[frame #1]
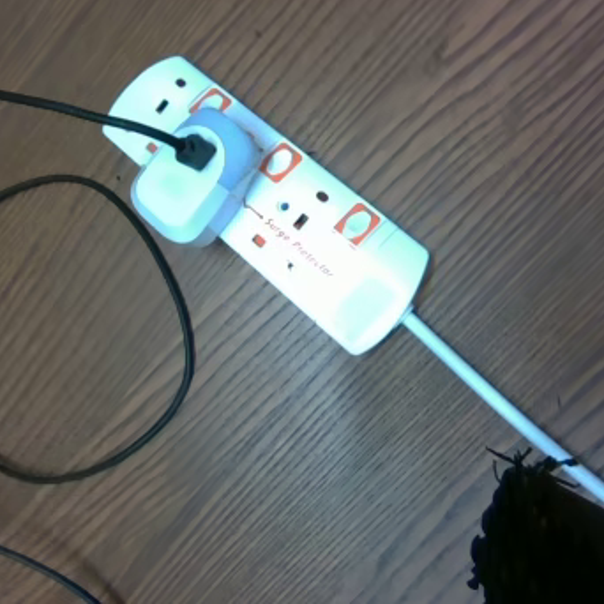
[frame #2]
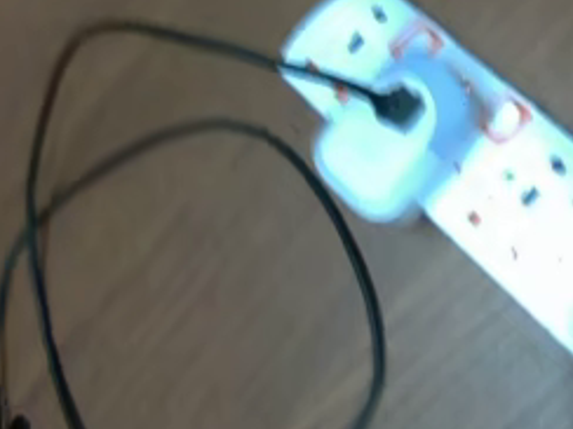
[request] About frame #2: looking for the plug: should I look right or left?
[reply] right
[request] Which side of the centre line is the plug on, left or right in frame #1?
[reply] left
